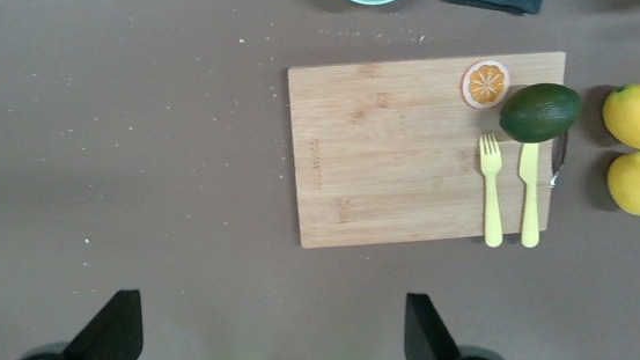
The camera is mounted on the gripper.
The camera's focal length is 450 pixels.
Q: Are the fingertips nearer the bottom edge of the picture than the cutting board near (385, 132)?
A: Yes
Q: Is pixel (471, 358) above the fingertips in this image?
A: No
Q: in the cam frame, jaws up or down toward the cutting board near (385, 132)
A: Up
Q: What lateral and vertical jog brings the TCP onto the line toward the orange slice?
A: 22.4 cm right / 8.4 cm up
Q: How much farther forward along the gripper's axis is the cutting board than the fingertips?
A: 38.6 cm
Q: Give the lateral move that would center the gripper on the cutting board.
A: 11.0 cm right
